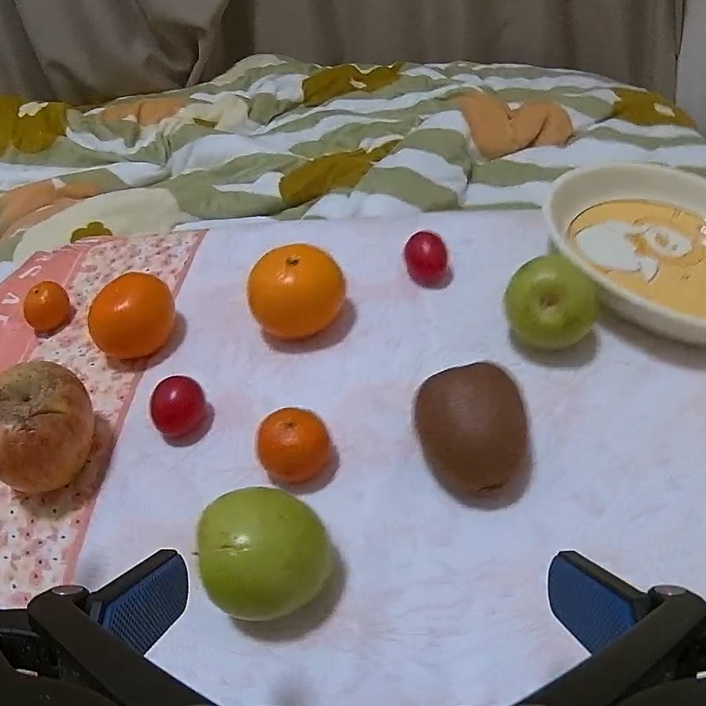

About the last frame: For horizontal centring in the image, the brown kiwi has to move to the left.
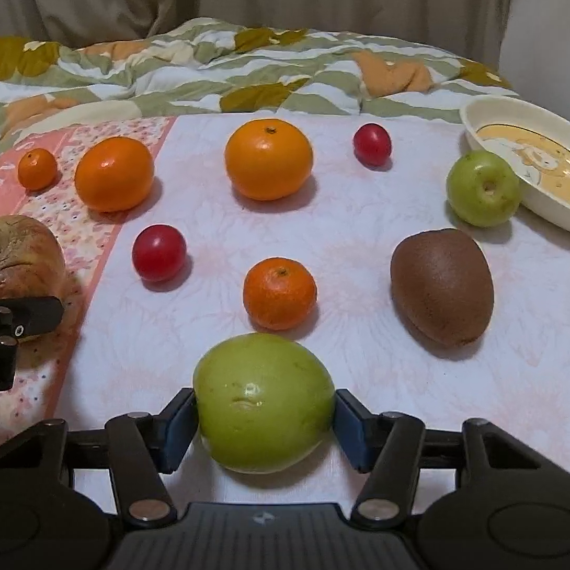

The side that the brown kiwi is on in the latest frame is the right.
